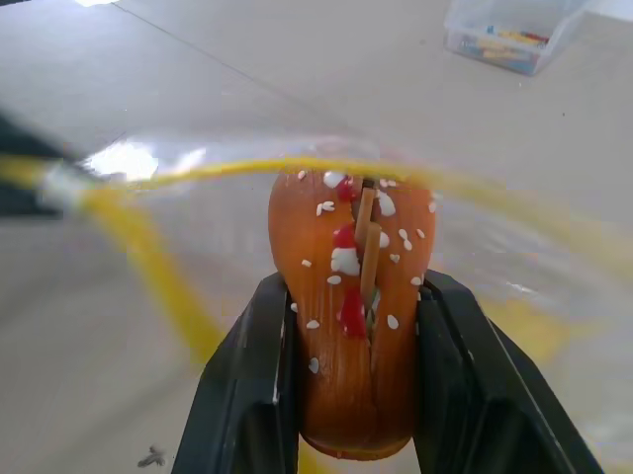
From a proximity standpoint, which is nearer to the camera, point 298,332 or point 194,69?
point 298,332

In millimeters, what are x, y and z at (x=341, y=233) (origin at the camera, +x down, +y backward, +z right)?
(-1, -73, 6)

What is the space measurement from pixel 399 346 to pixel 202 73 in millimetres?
355

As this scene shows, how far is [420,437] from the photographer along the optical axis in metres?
0.069

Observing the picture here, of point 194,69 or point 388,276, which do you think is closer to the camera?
point 388,276

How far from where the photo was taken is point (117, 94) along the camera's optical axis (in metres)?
0.331

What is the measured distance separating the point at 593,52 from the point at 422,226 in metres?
0.433

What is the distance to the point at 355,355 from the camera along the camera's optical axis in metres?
0.066

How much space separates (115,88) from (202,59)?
0.286 ft

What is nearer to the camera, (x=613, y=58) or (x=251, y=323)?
(x=251, y=323)

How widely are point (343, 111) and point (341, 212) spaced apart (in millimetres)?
250

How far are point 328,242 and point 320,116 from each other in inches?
9.72

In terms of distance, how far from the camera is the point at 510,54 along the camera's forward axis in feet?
1.138

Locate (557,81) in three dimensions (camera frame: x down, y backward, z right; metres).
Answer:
(-0.139, -0.341, 0.219)

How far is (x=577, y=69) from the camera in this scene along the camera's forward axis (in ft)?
1.167

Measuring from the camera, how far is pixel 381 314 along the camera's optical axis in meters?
0.069

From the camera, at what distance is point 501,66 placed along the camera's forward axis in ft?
1.171

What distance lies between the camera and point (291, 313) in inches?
2.83

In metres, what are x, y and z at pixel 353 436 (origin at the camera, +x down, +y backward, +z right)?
(0.034, -0.065, 0.007)

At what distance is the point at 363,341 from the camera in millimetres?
67

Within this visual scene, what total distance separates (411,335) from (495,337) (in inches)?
0.54
